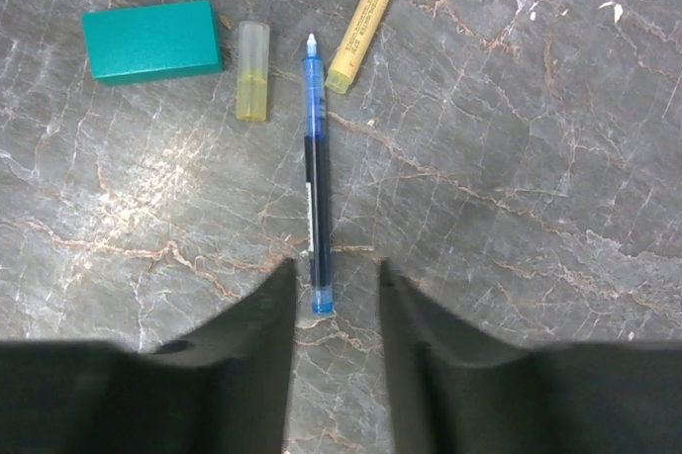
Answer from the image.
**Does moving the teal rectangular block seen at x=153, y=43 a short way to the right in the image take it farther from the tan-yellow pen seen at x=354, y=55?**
no

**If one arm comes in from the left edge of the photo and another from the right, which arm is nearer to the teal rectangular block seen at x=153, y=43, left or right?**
left

